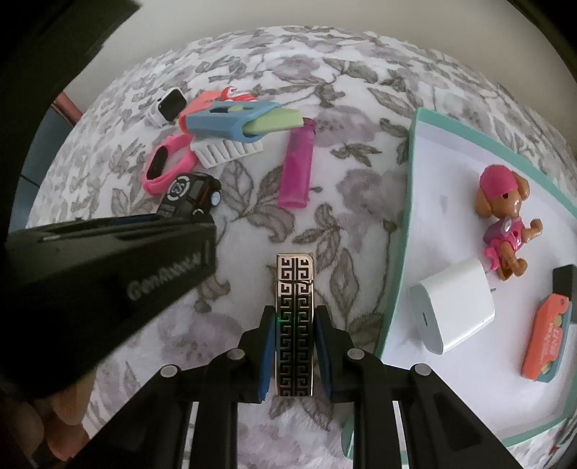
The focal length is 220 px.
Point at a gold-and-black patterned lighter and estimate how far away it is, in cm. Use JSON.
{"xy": [295, 269], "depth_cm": 11.8}
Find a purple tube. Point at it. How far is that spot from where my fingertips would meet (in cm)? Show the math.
Where the fingertips would meet: at (294, 315), depth ≈ 12.9 cm
Purple tube: at (295, 183), depth ≈ 14.2 cm
Ahead = object depth - fingertip depth = 14.2 - 12.9 = 1.3 cm
Right of the fingertips ≈ 0.1 cm
Down from the fingertips ≈ -8.4 cm
Total distance = √(ahead² + right² + down²) = √(1.3² + 0.1² + (-8.4)²) = 8.5 cm
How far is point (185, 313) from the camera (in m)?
0.14
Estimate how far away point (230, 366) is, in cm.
7.0
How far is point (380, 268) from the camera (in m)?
0.13
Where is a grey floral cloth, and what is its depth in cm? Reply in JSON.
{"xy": [363, 85], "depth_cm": 16.9}
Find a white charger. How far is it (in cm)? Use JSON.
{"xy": [451, 303], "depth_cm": 8.8}
